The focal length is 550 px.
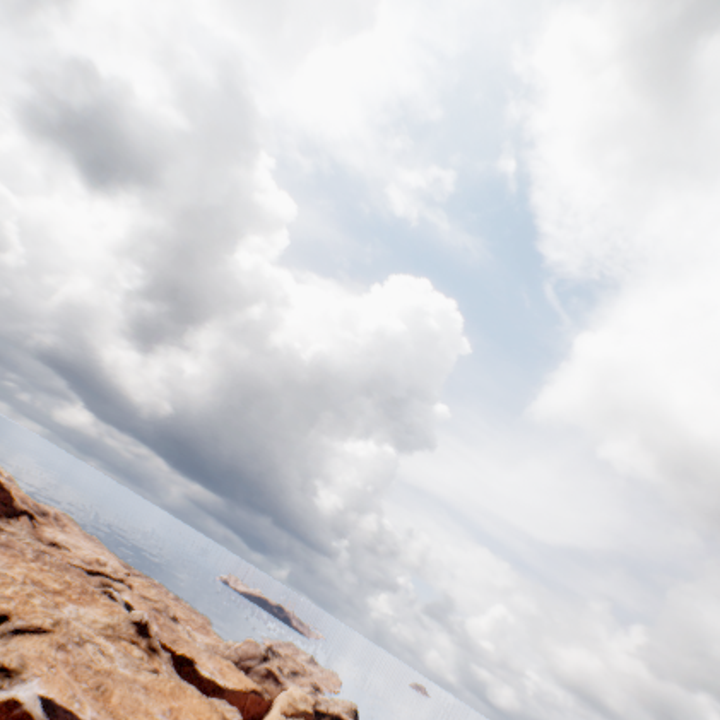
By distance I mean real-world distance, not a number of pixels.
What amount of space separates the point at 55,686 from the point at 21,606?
11475mm

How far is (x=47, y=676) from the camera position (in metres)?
36.4

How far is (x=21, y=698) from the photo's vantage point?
32067 mm

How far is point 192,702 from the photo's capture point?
157 ft

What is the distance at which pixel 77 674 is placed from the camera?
42642 mm

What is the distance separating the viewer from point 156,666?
191 ft

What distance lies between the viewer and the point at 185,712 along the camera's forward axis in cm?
4586

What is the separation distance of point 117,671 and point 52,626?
22.2 ft

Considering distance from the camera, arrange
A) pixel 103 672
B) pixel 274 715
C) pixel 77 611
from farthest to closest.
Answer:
pixel 274 715
pixel 77 611
pixel 103 672

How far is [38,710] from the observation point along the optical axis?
110 ft

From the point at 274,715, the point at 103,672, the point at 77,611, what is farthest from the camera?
the point at 274,715

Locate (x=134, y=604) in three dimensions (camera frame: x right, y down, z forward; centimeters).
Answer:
(-2780, 3082, 6958)

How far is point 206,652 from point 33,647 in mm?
44702

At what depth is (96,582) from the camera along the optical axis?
70.3m

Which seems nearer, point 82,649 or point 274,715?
point 82,649

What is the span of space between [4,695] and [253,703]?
50.6m

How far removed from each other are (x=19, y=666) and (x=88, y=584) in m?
32.2

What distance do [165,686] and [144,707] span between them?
3884 millimetres

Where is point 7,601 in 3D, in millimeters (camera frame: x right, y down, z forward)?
(-27176, 18978, 44136)

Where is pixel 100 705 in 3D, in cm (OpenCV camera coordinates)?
(-1881, 2546, 4076)

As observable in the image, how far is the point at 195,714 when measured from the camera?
46.5 meters
